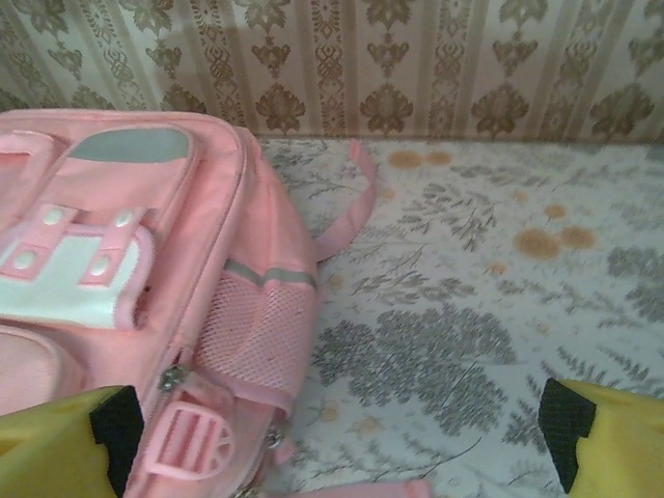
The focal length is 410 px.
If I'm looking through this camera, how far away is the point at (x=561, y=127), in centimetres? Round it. 51 centimetres
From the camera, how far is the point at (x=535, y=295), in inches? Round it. 14 inches
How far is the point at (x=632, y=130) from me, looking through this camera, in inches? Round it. 20 inches
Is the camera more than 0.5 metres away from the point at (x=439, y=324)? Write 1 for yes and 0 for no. 0
